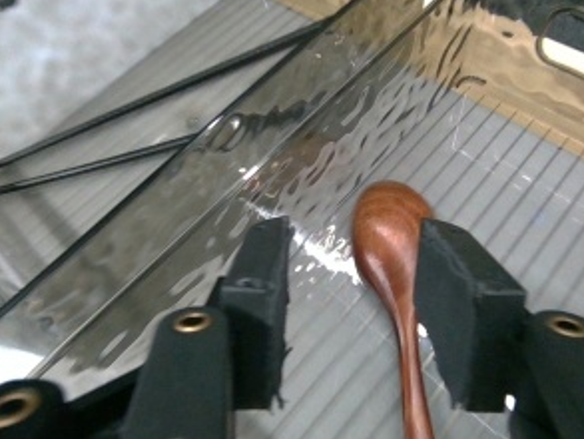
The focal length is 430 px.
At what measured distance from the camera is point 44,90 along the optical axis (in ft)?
0.89

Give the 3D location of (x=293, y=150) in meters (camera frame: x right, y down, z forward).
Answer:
(0.001, -0.026, 0.165)

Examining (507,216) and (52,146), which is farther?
(52,146)

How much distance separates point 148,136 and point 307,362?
16.6 centimetres

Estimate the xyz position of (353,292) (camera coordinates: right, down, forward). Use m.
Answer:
(0.029, 0.034, 0.202)

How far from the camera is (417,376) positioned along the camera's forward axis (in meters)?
0.17

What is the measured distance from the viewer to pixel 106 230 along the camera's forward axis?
0.15 meters

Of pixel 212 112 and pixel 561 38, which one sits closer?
pixel 561 38

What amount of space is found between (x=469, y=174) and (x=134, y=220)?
16.5 cm

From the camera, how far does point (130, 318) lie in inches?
5.75

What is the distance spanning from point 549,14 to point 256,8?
0.20 meters

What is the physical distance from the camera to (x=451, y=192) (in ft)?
0.72

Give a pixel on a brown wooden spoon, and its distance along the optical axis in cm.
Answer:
[387, 228], 19.6 cm

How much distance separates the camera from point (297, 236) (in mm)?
217

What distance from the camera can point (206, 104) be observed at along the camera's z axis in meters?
0.27

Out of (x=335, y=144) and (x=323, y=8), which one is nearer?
(x=335, y=144)

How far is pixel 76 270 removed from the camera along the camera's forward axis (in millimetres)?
148

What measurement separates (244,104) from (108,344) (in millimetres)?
97
